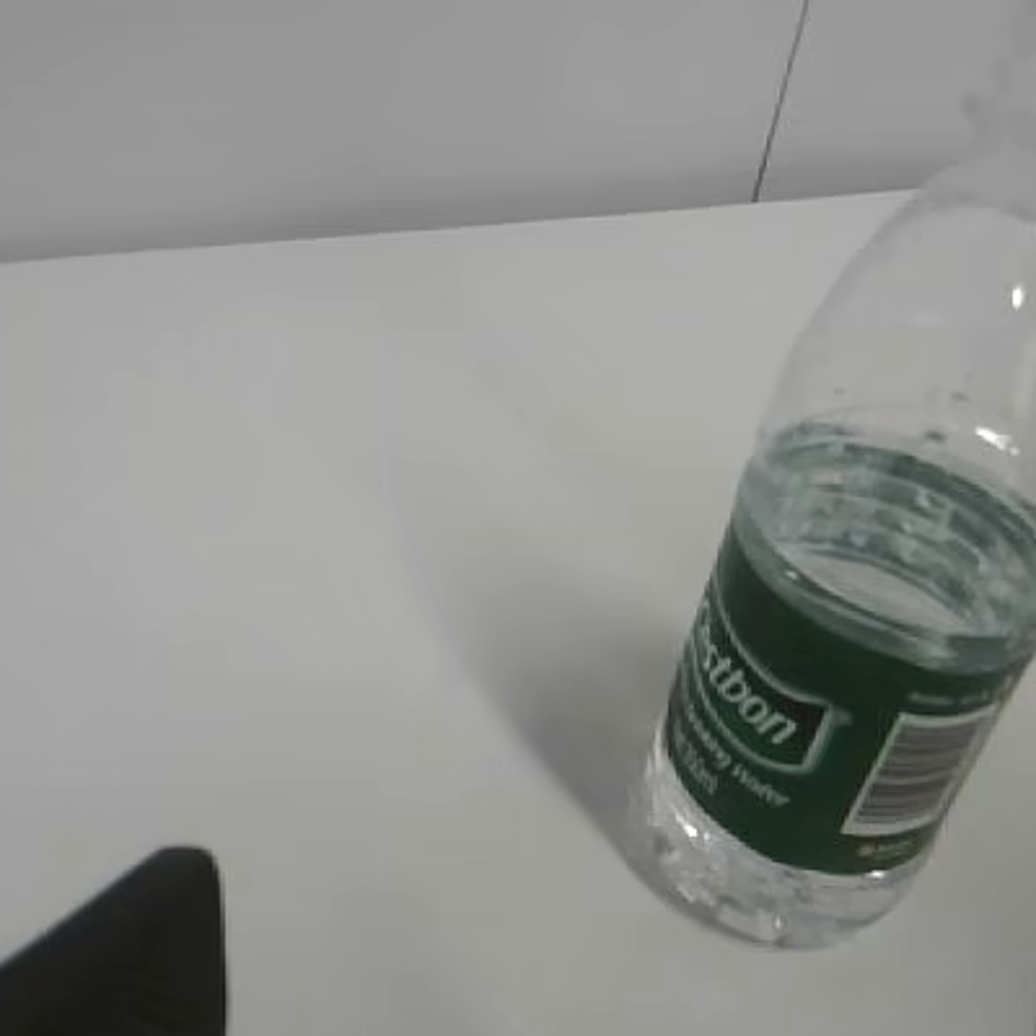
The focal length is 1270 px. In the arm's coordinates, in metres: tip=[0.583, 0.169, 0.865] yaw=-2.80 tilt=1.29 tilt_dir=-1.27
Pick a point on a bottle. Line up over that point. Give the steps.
Bottle: at (900, 596)
Spot straight below the gripper: below the picture
Gap right in the picture ≈ 0.044 m
Gap up in the picture ≈ 0.082 m
Picture right, in the arm's axes = (cos(yaw), sin(yaw)) = (cos(-2.80), sin(-2.80)) = (-0.942, -0.335)
Picture up, in the arm's axes = (-sin(yaw), cos(yaw)) = (0.335, -0.942)
Move = gap right × picture right + gap up × picture up = 0.044 × (-0.942, -0.335) + 0.082 × (0.335, -0.942) = (-0.014, -0.092) m
New position = tip + move = (0.583, 0.169) + (-0.014, -0.092) = (0.569, 0.077) m
Length of the move = √((-0.014)² + (-0.092)²) = 0.093 m
Lined up before moving (within 0.02 m)? 0.093 ≥ 0.02, so no
